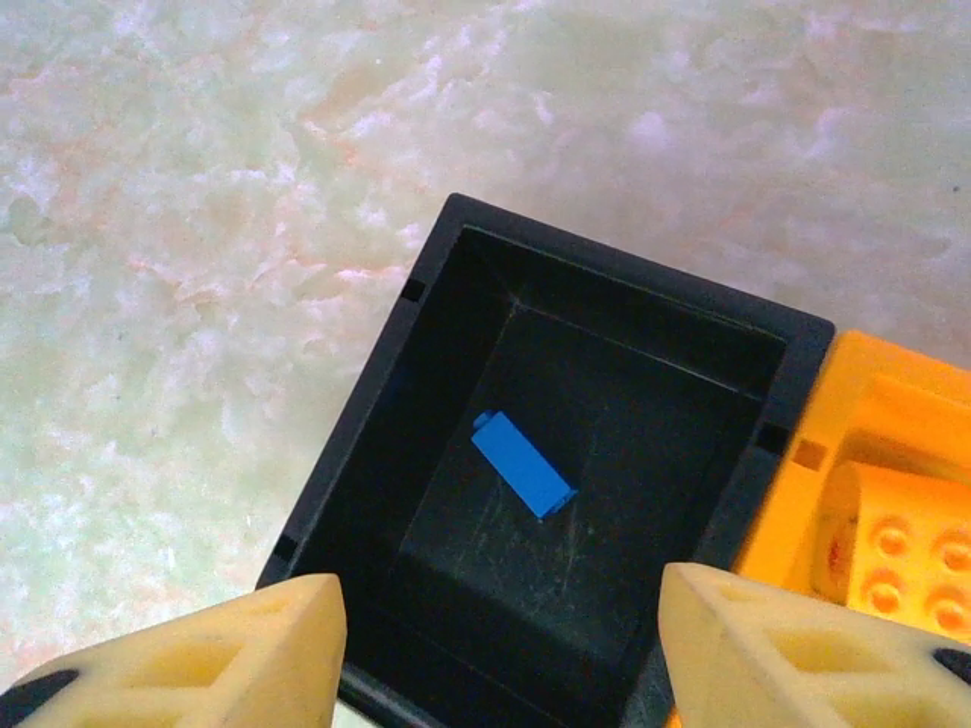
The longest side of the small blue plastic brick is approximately 2 in.
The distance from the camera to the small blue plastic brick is 8 in.
